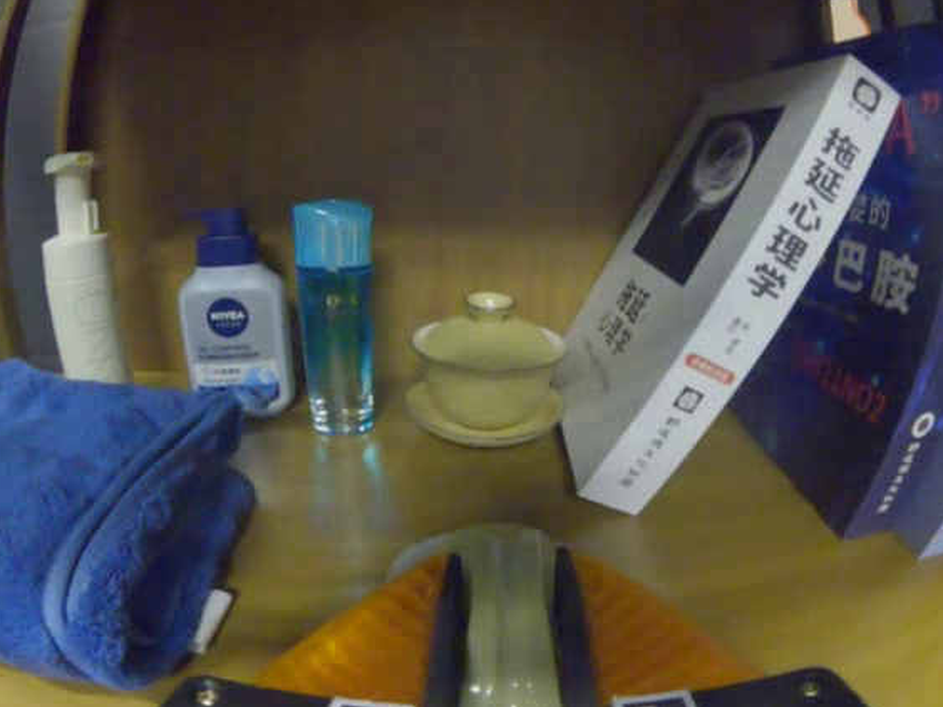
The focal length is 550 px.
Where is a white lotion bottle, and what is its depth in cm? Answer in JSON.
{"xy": [237, 322], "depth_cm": 27.7}
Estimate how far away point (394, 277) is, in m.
0.352
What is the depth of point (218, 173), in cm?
30.8
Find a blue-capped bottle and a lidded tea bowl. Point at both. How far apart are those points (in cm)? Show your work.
Blue-capped bottle: at (334, 310), depth ≈ 26.9 cm
Lidded tea bowl: at (488, 372), depth ≈ 25.9 cm
Gap in the image plane ≈ 8.7 cm
Depth gap = 26.9 − 25.9 = 1.0 cm
Distance = √(gap in the image plane² + depth gap²) = √(8.7² + 1.0²) = 8.8 cm
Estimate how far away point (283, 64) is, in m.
0.285
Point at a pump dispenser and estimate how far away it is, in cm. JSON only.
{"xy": [82, 272], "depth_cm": 23.7}
